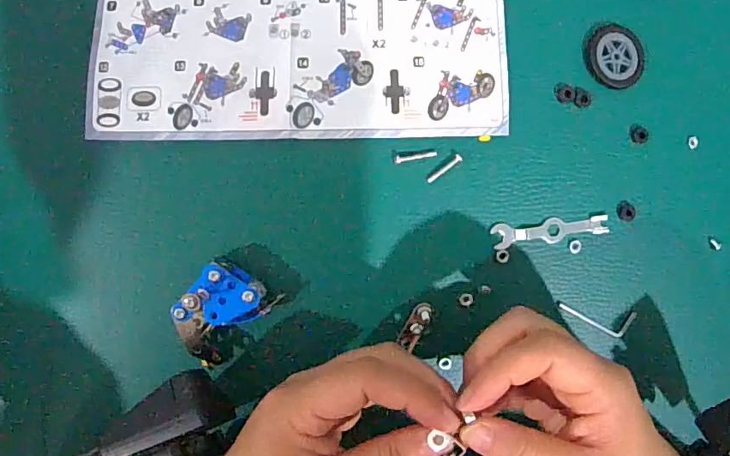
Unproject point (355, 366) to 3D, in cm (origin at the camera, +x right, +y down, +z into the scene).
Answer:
(-0.4, 5.5, 20.3)

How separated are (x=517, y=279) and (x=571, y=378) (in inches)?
3.57

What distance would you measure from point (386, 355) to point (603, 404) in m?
0.093

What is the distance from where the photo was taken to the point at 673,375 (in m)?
0.294

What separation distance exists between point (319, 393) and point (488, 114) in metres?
0.163

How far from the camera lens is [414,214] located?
274 mm

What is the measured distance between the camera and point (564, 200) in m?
0.276

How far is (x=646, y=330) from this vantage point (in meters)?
0.289

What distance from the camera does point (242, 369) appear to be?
0.285 meters

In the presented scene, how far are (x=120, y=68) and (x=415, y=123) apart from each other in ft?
0.535

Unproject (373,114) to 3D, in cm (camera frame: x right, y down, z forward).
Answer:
(0.5, -5.8, 26.5)

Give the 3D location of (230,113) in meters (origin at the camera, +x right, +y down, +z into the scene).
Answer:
(-0.070, -0.057, 0.263)

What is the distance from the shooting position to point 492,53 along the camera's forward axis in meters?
0.264

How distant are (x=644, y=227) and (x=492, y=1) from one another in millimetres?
159

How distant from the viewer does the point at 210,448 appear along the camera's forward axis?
0.734 feet

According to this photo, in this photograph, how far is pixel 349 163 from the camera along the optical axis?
269 millimetres

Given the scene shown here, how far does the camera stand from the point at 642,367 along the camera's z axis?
0.293 metres
